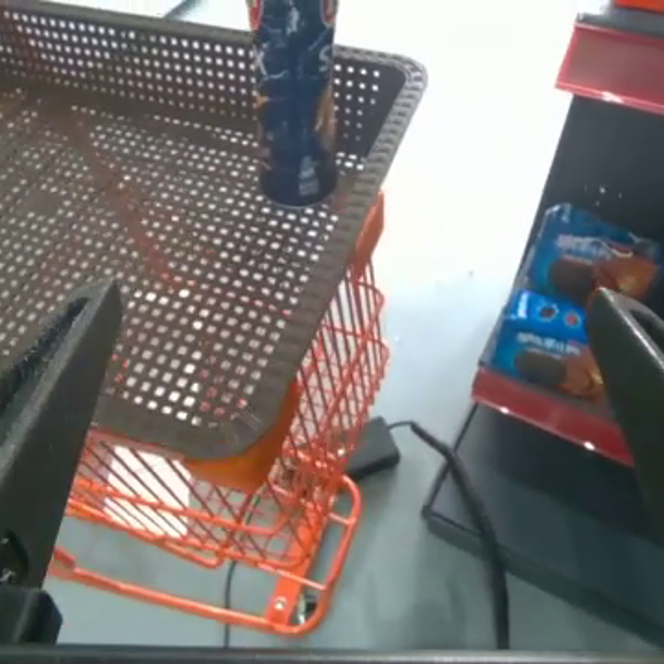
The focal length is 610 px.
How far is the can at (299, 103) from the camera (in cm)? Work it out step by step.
Actual span ≈ 5.1 cm
Edges: (255, 103), (332, 103)
Apparent span = 332 - 255 = 77 px
Distance from the camera = focal length * actual span / apparent span = 610 * 5.1 / 77 = 40.4 cm
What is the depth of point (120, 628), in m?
1.07
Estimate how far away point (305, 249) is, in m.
0.45
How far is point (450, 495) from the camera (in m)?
1.05
